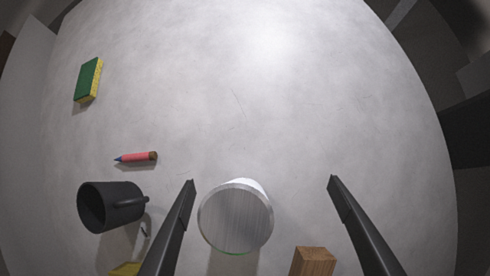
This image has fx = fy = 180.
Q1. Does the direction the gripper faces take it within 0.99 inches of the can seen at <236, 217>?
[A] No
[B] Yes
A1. [A]

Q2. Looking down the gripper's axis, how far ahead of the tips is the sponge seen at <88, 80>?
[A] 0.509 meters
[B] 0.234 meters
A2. [B]

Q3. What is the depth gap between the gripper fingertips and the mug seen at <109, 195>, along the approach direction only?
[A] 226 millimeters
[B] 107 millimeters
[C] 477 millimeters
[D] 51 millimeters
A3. [D]

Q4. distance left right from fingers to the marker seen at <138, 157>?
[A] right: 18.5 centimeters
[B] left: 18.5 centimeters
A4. [B]

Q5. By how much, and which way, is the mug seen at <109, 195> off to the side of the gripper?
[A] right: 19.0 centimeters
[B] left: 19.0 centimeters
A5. [B]

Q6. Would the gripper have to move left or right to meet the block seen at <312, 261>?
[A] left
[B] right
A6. [B]

